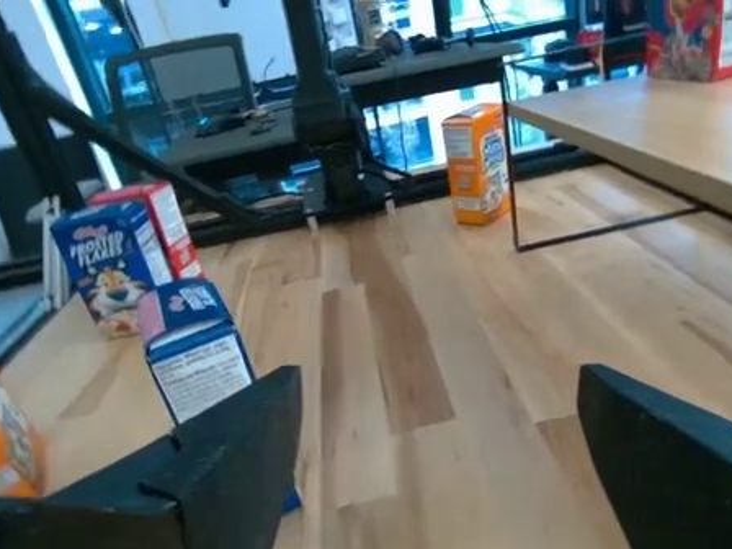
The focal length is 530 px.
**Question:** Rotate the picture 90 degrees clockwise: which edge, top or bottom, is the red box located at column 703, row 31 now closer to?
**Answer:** bottom

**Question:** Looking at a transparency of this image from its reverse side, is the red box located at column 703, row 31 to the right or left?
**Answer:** left

